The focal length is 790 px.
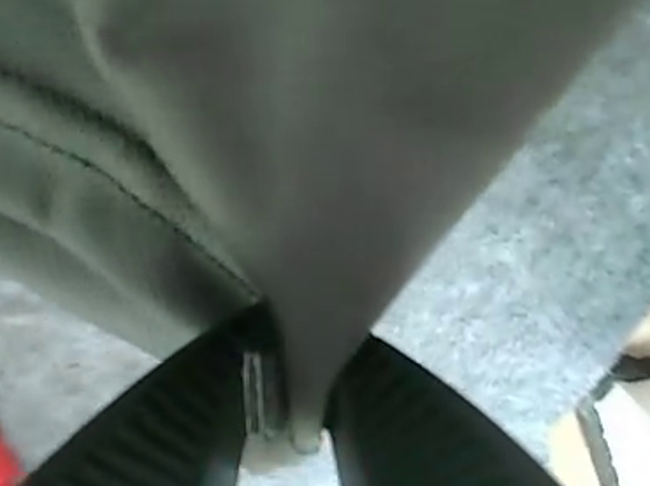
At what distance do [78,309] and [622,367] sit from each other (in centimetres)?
14.2

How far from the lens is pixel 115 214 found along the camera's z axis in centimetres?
12.7

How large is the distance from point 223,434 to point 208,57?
56 millimetres

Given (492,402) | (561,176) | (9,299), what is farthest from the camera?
(492,402)

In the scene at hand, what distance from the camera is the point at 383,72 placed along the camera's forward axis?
0.128 metres

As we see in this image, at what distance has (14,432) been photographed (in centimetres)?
16.3

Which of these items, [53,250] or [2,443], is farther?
[2,443]

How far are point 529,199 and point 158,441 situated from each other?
102 mm

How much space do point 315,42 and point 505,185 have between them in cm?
6.2

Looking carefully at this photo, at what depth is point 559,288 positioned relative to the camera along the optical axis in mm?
189

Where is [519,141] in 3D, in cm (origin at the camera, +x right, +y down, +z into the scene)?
(3.8, -2.0, 15.5)

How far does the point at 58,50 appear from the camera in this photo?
0.382ft

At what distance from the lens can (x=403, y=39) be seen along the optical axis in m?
0.127

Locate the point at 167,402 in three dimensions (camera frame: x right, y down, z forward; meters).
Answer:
(-0.021, 0.021, 0.107)

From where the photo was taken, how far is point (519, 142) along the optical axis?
0.156 metres

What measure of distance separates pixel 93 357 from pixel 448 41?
9.1 centimetres

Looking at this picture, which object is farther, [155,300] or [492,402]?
[492,402]

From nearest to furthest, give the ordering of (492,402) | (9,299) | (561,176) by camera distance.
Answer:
(9,299) → (561,176) → (492,402)

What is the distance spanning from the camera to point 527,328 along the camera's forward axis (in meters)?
0.193

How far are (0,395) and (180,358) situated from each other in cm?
5.9

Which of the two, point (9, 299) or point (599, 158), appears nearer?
point (9, 299)

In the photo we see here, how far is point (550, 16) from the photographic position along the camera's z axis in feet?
0.449

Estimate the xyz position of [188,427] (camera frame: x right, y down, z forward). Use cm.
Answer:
(-1.7, 2.3, 10.3)
